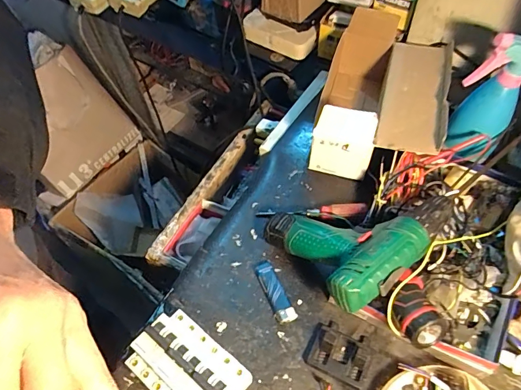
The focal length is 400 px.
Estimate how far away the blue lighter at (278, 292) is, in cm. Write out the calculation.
Edges: (258, 262), (290, 322)
True size: about 8.4 cm
Size in pixels = sqrt((290 - 258)^2 + (322 - 262)^2) = 68 px
Depth = focal length * true size / size in pixels = 400 * 8.4 / 68 = 49.4 cm
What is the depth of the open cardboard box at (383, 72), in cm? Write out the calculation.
Edges: (358, 7), (435, 153)
True size: about 24.4 cm
Size in pixels = sqrt((435 - 358)^2 + (153 - 7)^2) = 165 px
Depth = focal length * true size / size in pixels = 400 * 24.4 / 165 = 59.2 cm
